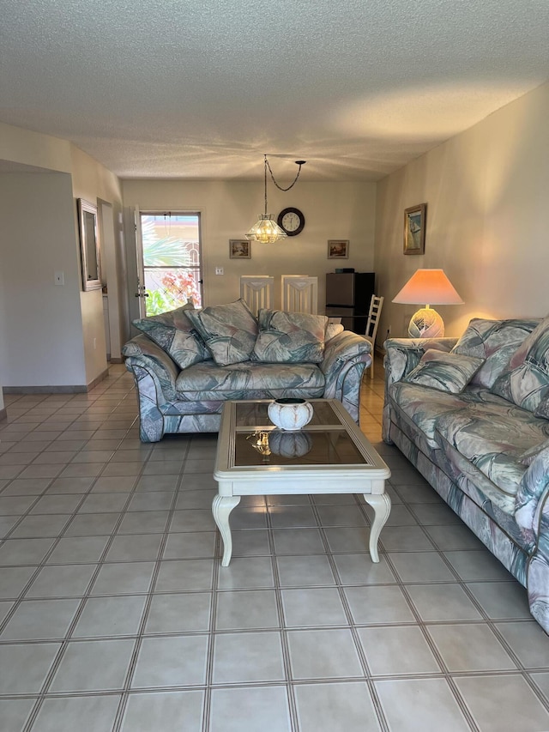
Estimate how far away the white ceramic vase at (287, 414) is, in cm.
252.2
